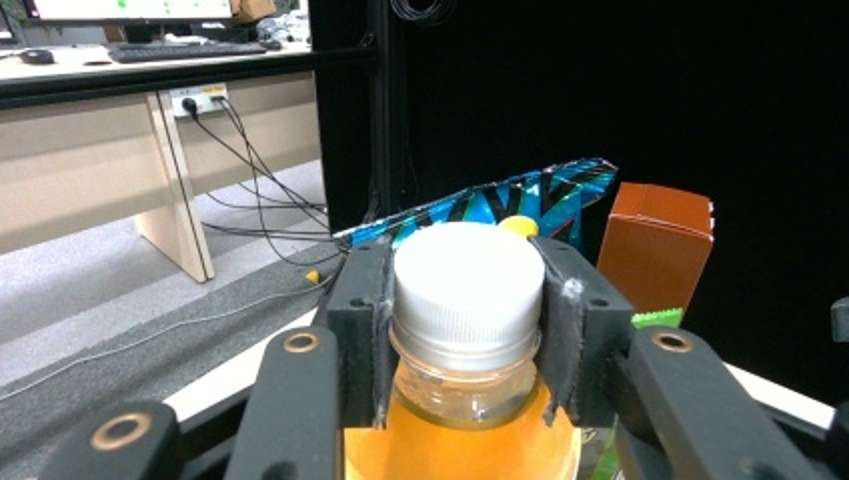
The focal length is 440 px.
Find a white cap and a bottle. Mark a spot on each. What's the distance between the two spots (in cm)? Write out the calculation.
White cap: at (487, 291), depth ≈ 7.2 cm
Bottle: at (467, 431), depth ≈ 7.5 cm
Difference across the image ≈ 2.5 cm
Depth difference = 7.5 - 7.2 = 0.3 cm
Distance = √(difference across the image² + depth difference²) = √(2.5² + 0.3²) = 2.5 cm
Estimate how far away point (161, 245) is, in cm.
170.5
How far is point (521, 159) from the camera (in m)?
1.13
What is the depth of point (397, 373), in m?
0.08
